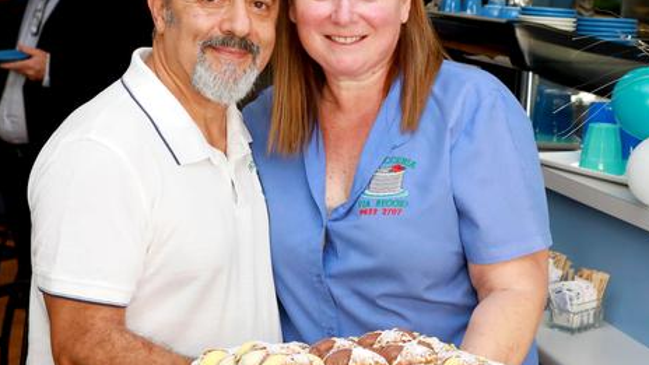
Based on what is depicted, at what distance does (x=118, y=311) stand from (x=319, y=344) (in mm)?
309

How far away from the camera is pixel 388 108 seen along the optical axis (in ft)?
6.63

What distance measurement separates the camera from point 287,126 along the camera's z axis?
2066 millimetres

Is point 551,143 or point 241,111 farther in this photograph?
point 551,143

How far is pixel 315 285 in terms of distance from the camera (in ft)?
6.54

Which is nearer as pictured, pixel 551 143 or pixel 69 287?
pixel 69 287

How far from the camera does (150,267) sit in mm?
1717

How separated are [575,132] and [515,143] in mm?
1611

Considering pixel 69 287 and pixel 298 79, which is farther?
pixel 298 79

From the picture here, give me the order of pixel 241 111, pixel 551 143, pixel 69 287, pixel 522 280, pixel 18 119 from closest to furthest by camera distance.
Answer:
pixel 69 287
pixel 522 280
pixel 241 111
pixel 551 143
pixel 18 119

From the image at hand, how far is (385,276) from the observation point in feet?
6.41

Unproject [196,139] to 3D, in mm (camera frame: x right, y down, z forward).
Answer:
(-206, -70, 1795)

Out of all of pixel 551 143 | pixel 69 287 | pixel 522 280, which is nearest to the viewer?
pixel 69 287

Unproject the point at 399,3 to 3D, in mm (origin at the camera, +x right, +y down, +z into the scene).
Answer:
(132, -315, 1963)

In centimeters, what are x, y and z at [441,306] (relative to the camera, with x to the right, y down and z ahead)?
(21, 22, 199)

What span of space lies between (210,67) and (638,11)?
7.26 metres

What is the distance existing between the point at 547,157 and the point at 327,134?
888 millimetres

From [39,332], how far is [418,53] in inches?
32.5

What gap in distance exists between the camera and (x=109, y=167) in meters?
1.66

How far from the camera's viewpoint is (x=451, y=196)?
1921 millimetres

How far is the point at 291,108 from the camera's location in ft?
6.84

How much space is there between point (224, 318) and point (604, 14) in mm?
6597

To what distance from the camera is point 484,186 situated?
1.90 meters
